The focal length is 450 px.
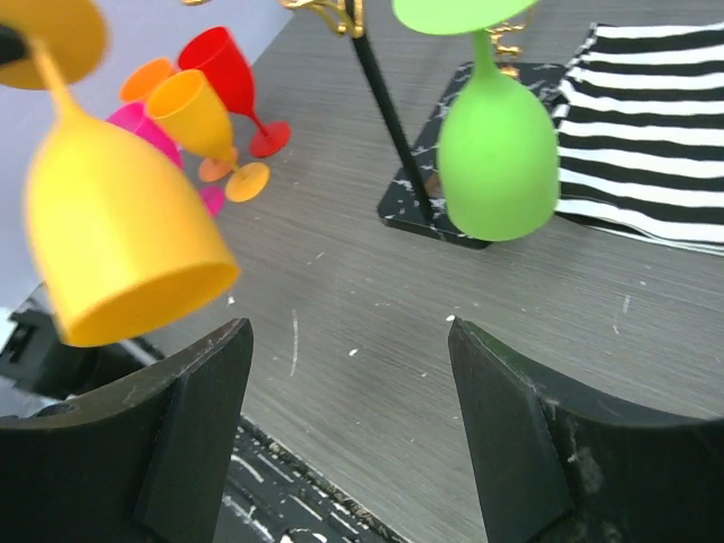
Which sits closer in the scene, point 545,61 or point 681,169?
point 681,169

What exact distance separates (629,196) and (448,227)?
0.17 meters

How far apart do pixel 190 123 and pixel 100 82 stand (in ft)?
0.98

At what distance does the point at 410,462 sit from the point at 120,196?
1.046 ft

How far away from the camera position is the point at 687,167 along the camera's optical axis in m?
0.42

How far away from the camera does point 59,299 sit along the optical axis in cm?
18.5

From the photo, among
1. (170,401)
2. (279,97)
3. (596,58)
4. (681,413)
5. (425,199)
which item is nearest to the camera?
(170,401)

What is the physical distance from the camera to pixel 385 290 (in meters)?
0.49

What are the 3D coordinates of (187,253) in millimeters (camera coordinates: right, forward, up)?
(-72, 189, 10)

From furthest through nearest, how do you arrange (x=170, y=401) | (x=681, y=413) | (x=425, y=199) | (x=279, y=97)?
(x=279, y=97) → (x=425, y=199) → (x=681, y=413) → (x=170, y=401)

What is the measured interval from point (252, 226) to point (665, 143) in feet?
1.60

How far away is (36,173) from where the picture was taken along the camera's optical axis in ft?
0.66

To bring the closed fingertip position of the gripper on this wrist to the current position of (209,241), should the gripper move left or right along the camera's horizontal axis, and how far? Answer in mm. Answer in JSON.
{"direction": "left", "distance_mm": 65}

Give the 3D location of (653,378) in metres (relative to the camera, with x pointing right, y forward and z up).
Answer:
(0.239, 0.354, -0.082)

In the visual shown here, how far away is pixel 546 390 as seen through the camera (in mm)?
86

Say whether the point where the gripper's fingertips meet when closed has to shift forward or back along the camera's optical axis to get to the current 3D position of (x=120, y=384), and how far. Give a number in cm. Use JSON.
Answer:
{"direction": "back", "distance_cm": 5.7}

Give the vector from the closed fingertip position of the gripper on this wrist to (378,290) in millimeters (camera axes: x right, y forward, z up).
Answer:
(27, 339, 3)

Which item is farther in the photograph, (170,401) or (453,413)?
(453,413)

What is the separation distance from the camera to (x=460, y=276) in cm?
46.0

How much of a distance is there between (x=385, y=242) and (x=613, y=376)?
0.27 meters

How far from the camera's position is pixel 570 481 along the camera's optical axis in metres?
0.07

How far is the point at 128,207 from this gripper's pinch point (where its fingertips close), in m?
0.11

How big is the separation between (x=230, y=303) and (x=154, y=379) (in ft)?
1.57

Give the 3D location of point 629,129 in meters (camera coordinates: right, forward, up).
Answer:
(0.287, 0.462, 0.155)

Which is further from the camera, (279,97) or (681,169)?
(279,97)

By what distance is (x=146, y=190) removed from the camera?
0.638 ft

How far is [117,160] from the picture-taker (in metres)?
0.20
